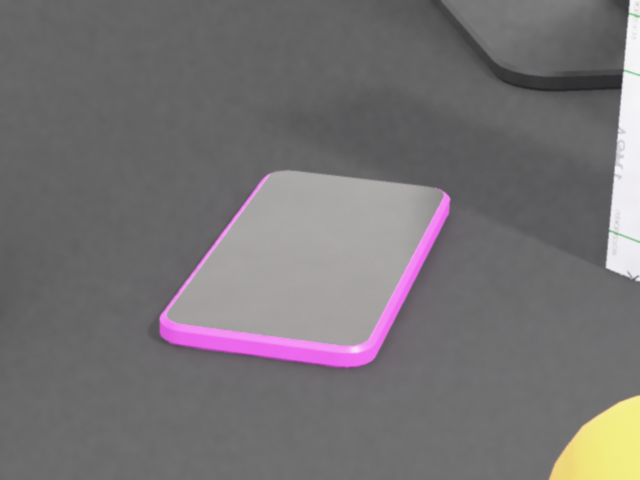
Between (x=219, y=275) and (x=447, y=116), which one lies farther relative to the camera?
(x=447, y=116)

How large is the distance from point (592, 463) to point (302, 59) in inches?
20.42

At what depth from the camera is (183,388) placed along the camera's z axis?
0.734 meters

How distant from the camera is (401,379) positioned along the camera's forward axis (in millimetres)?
746

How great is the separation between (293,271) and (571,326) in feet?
0.340

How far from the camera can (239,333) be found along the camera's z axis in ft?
2.482

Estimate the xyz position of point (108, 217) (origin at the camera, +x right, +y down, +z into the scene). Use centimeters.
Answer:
(-8.4, -0.9, 87.0)

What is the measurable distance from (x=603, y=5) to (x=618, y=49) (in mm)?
73

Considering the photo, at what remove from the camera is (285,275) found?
0.803 metres

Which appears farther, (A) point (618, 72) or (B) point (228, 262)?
(A) point (618, 72)

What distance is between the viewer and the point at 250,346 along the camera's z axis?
75.6 centimetres

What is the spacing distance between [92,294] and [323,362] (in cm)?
10.1

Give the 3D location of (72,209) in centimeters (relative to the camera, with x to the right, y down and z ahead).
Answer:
(-9.9, -1.2, 87.7)

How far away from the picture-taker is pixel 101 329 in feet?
2.542

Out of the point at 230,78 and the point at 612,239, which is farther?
the point at 230,78

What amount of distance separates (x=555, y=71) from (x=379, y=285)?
264mm

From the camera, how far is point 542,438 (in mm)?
710

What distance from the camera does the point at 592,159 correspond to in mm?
948

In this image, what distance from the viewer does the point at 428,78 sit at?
3.419ft

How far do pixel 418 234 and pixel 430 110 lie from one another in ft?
0.550

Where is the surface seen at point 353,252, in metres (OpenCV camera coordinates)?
(0.013, 0.005, 0.825)
